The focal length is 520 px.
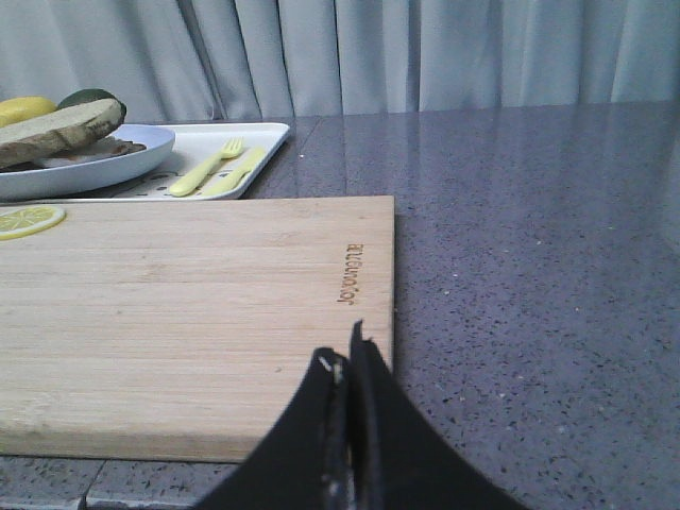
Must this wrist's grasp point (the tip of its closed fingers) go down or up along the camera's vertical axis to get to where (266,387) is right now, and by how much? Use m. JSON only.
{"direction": "down", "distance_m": 0.028}

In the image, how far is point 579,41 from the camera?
66.4 centimetres

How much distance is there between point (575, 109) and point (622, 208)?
344 millimetres

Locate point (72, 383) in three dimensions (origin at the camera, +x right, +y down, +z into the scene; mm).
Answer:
(-114, 61, 228)

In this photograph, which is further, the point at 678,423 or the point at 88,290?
the point at 88,290

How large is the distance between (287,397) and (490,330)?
11.4 centimetres

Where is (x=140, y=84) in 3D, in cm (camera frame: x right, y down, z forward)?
(-28.3, -22.9, 76.2)

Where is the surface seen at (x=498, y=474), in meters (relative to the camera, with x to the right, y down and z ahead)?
(0.058, 0.083, 0.189)

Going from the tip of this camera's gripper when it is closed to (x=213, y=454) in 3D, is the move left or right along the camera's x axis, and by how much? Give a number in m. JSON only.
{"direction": "left", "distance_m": 0.050}

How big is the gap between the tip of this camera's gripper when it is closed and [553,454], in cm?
12.0

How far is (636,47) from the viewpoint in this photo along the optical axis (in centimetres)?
65.5

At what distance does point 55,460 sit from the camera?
210 mm

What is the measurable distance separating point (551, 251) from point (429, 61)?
0.432 m

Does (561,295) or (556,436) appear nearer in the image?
(556,436)

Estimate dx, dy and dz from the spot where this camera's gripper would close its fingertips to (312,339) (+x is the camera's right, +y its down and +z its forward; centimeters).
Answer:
(-1.4, 1.3, 12.6)

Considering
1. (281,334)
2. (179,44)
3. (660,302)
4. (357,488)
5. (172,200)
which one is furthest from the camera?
(179,44)

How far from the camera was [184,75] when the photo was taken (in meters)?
0.749

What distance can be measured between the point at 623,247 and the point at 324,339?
0.717 feet

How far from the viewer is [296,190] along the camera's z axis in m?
0.477

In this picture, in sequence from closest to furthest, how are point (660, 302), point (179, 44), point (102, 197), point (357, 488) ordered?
point (357, 488)
point (660, 302)
point (102, 197)
point (179, 44)

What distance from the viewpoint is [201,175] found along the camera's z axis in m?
0.497

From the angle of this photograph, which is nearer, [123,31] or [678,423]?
[678,423]

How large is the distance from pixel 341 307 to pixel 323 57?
0.532 metres

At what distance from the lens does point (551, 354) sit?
247mm

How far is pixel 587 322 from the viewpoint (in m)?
0.268

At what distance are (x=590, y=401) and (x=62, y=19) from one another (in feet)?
2.622

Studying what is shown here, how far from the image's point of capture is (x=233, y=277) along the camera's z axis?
0.991 ft
